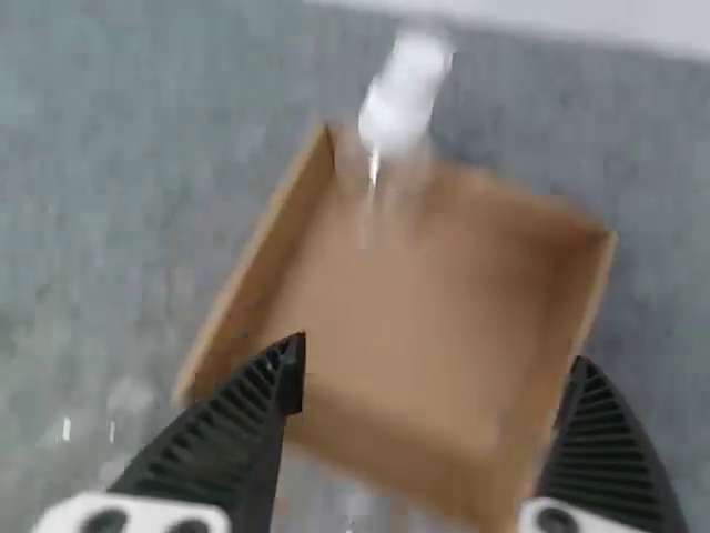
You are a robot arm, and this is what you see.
- Let me know the depth of the spot at [152, 460].
A) 4.4 cm
B) 8.1 cm
C) 14.9 cm
D) 27.5 cm
- B
- How much larger is the depth of the spot at [251, 153] than that of the spot at [52, 312]?
A) 5.5 cm
B) 2.6 cm
- A
- how far is it the spot at [113, 190] to the spot at [151, 428]
A) 52.1 cm
B) 18.6 cm
C) 31.1 cm
D) 87.4 cm
- B
- the depth at the spot at [113, 190]?
A) 39.2 cm
B) 19.0 cm
C) 80.5 cm
D) 165.6 cm
- A
